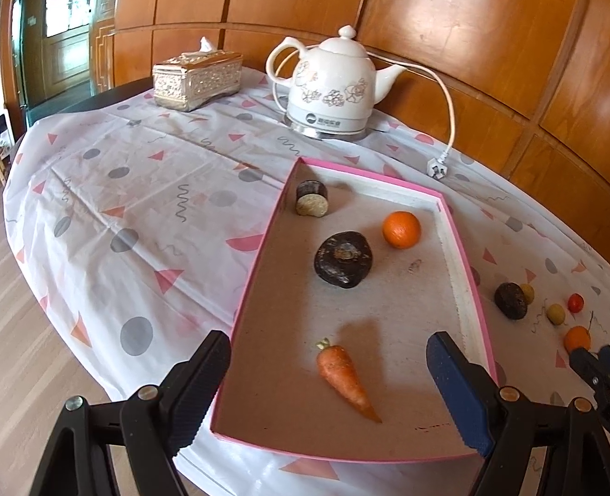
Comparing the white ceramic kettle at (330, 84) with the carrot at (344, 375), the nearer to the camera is the carrot.
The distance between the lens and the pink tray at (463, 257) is 25.1 cm.
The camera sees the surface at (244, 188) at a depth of 32.2 cm.
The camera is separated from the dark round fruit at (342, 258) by 22.5 cm.
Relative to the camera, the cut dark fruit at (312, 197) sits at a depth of 27.8 cm.
